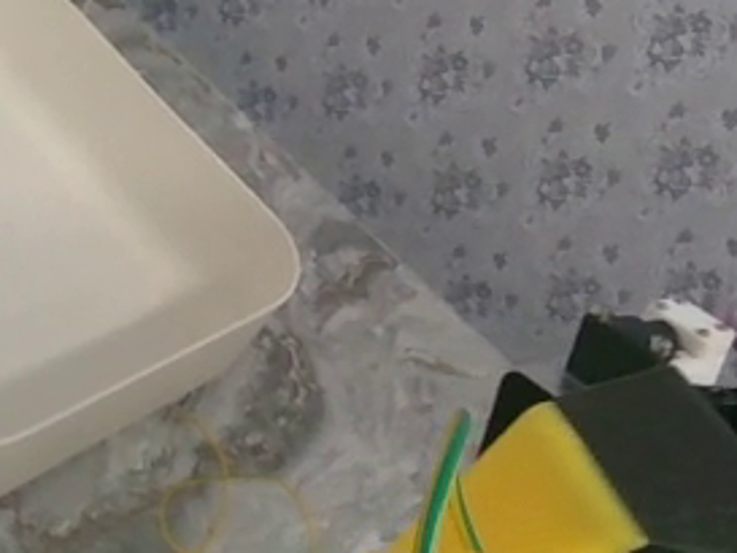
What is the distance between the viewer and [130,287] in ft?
1.98

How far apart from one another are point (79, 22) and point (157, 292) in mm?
166

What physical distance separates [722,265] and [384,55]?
285 millimetres

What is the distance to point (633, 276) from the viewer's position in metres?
0.74

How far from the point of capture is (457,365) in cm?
70.4

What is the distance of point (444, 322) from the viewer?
28.65 inches

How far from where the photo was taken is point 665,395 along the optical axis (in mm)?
187

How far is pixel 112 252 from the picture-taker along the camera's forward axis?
61.5 cm

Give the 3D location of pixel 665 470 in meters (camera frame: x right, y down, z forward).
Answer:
(0.046, 0.030, 0.166)

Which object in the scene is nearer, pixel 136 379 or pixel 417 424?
pixel 136 379

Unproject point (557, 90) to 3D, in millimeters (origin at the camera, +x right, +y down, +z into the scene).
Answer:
(130, -128, 719)

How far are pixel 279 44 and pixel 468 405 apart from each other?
0.33 meters

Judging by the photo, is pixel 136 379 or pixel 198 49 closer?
pixel 136 379

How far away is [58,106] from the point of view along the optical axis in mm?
650

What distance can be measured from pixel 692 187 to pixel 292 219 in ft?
0.88

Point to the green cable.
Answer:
[441, 495]

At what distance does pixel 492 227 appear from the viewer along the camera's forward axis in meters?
0.78

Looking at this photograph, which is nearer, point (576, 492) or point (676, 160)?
point (576, 492)
